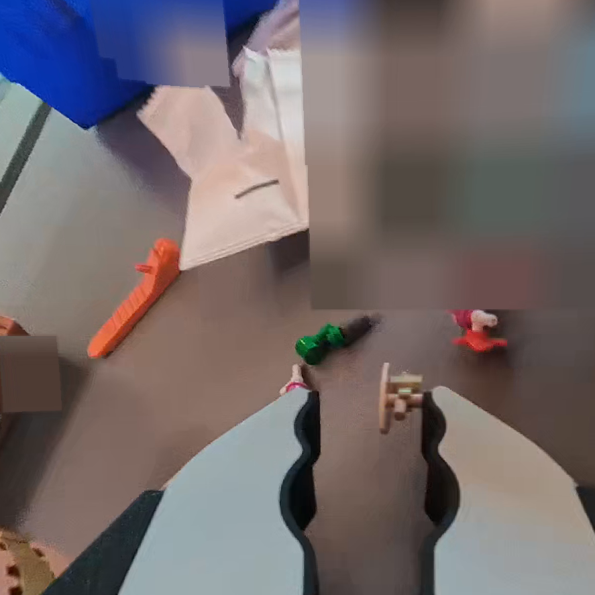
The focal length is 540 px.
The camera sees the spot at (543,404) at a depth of 13.2 cm.
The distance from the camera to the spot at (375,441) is 16.0 cm.
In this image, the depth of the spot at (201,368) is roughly 23.8 cm.
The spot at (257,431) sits 10.8 cm from the camera.
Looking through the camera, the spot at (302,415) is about 11.3 cm away.
